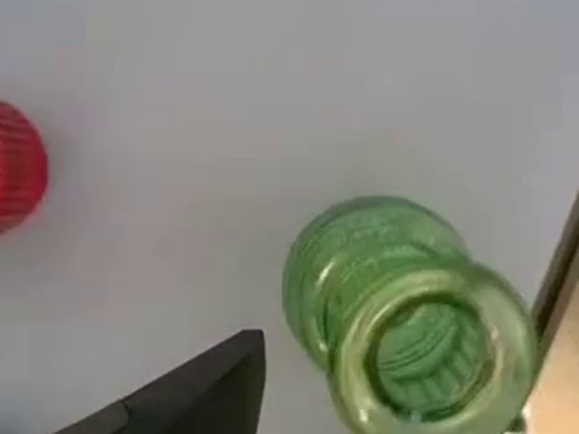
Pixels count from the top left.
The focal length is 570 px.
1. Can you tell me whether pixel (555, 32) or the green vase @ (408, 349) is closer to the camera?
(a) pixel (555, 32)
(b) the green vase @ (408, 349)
b
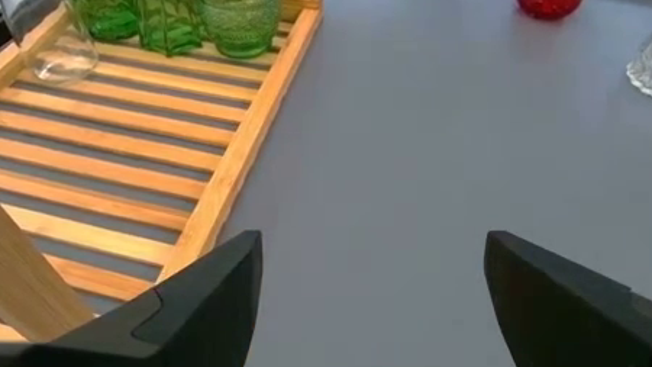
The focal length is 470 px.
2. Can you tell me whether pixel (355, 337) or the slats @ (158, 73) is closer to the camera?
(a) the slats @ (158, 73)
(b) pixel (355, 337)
b
